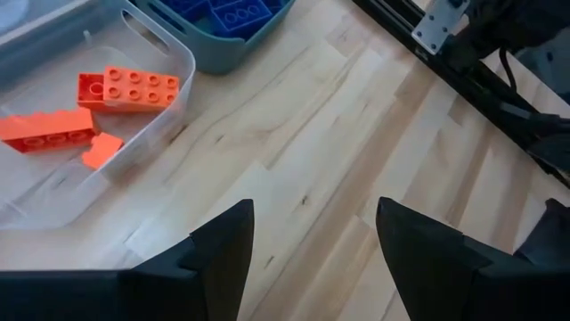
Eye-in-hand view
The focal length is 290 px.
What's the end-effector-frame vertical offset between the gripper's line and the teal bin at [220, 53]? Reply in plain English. Go 62 millimetres up.
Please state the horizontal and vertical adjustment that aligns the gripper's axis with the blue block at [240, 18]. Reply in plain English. Shift it 66 millimetres left and 101 millimetres up.
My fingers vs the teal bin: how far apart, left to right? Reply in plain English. About 82 millimetres left, I think.
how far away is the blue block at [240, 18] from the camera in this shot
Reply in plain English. Roughly 335 millimetres from the viewpoint.
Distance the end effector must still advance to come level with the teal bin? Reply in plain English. The teal bin is 227 millimetres ahead.
